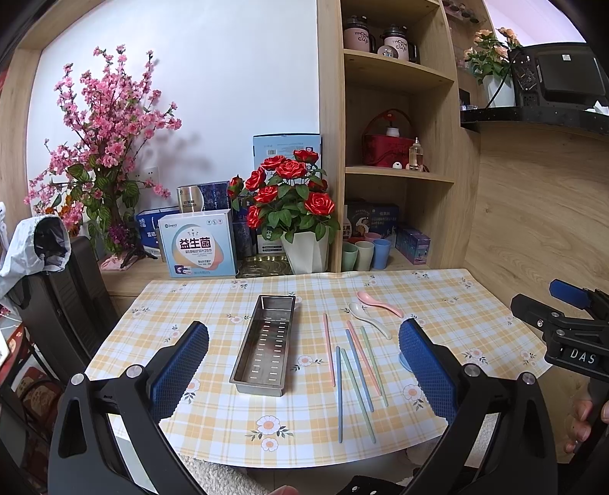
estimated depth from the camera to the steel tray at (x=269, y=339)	50.1 centimeters
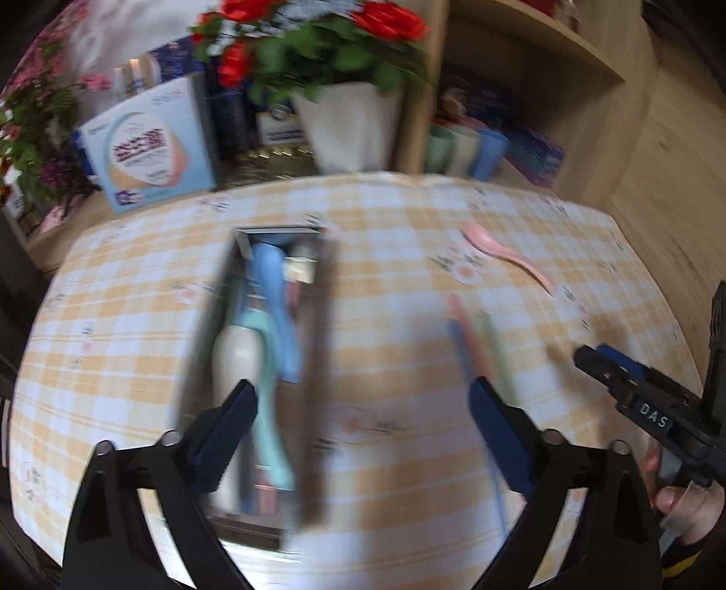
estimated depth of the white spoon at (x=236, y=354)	20.1 centimeters
